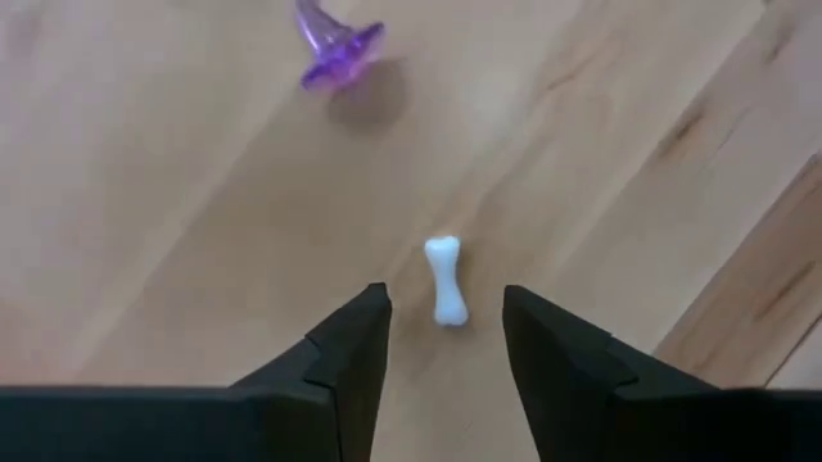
Which way should you move, and how far in each direction, so you point directly at the small white bone? Measure in m.
=> Approximately 0.001 metres left and 0.003 metres up.
How far does the hand have to reach forward to get level with the small white bone? Measure in m.
=> About 0.009 metres.
